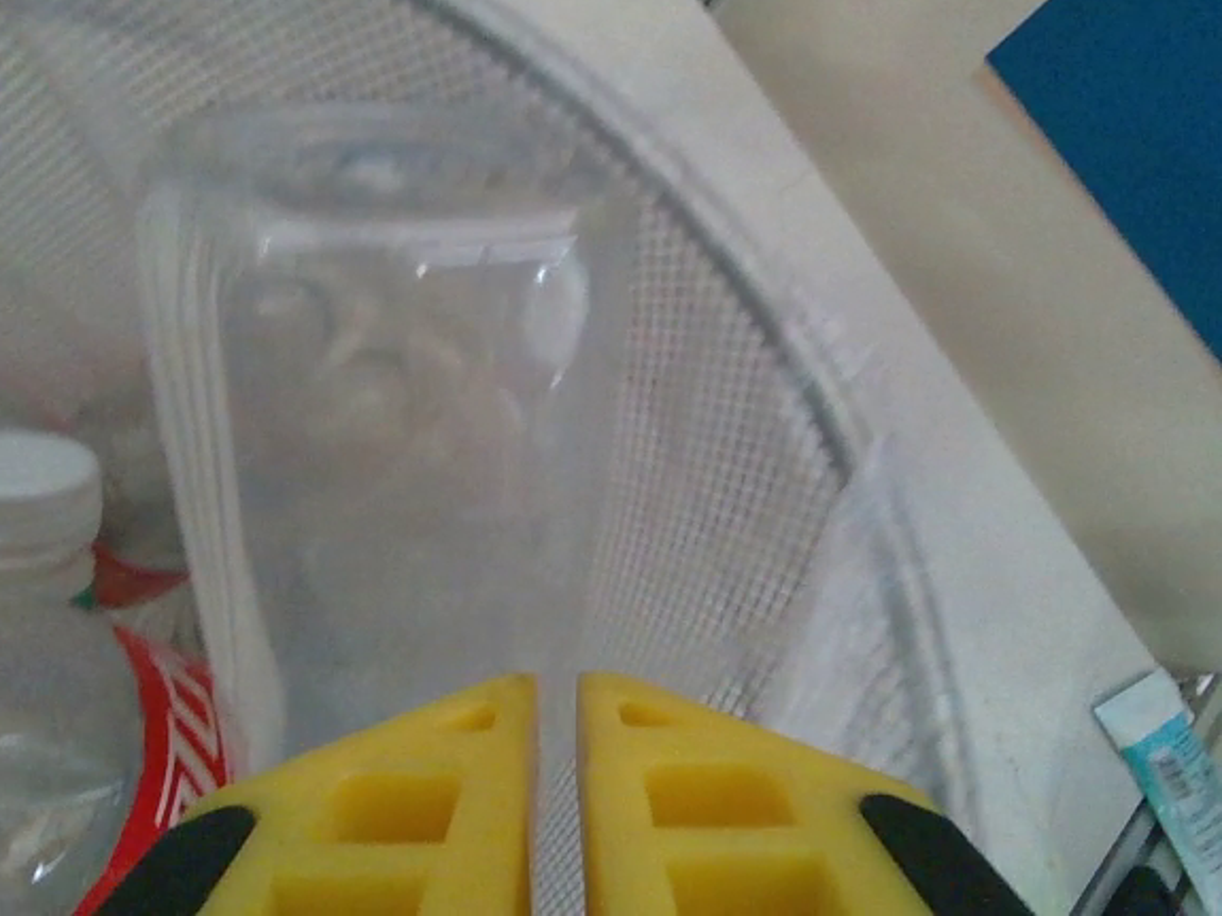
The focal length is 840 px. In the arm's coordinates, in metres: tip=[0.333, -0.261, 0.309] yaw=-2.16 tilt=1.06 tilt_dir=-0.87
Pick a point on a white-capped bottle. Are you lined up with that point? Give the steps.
White-capped bottle: pixel (1, 513)
Spot straight below the gripper: (233, 853)
Gap right in the picture ≈ -0.078 m
Gap up in the picture ≈ 0.052 m
Picture right, in the arm's axes = (cos(yaw), sin(yaw)) = (cos(-2.16), sin(-2.16)) = (-0.556, -0.831)
Picture up, in the arm's axes = (-sin(yaw), cos(yaw)) = (0.831, -0.556)
Move = gap right × picture right + gap up × picture up = -0.078 × (-0.556, -0.831) + 0.052 × (0.831, -0.556) = (0.087, 0.036) m
Goal = tip + move = (0.333, -0.261) + (0.087, 0.036) = (0.420, -0.225) m
Distance to move = √(0.087² + 0.036²) = 0.094 m
Lined up (within 0.02 m)? 0.094 ≥ 0.02, so no
